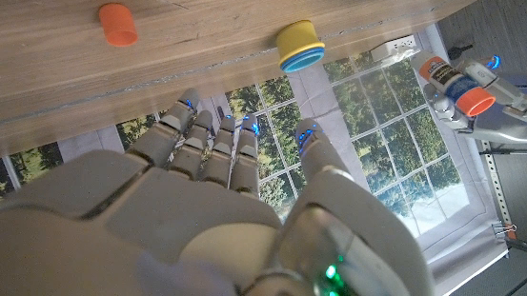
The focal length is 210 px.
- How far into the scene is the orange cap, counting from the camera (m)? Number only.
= 0.188
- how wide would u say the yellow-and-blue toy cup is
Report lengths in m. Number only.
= 0.067
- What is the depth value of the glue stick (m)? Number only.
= 0.254
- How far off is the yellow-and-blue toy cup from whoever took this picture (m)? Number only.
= 0.345
